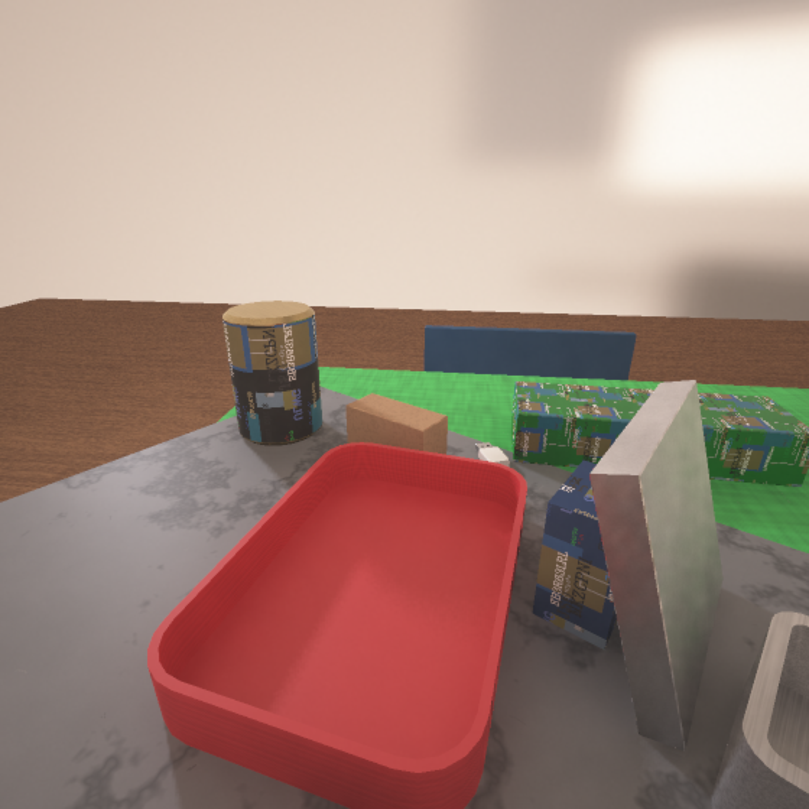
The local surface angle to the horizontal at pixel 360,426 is 90°.
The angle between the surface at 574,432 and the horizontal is 90°.
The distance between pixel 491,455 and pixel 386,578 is 15.0 centimetres.
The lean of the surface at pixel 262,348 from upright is 0°.
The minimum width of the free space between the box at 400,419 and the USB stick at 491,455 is 2.6 centimetres.
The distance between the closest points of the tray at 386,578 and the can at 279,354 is 7.4 centimetres.
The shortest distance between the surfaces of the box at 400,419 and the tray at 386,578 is 1.3 centimetres.
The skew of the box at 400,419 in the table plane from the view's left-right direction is 37°.
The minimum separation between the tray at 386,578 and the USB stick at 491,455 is 3.9 centimetres.
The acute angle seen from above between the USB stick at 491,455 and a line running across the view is 74°.
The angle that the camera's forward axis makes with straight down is 67°.
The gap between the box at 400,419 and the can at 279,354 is 3.7 centimetres.
